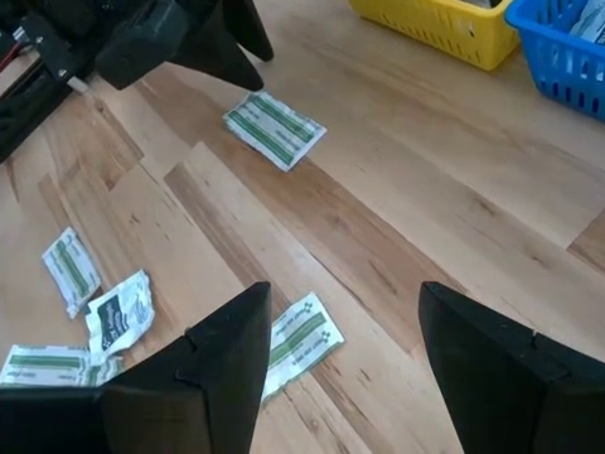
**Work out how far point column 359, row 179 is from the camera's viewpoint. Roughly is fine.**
25 cm

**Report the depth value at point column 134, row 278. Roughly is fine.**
30 cm

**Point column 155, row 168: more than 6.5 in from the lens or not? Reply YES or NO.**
YES

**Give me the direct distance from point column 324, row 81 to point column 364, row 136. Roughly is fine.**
6 cm

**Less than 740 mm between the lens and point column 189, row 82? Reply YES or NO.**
YES

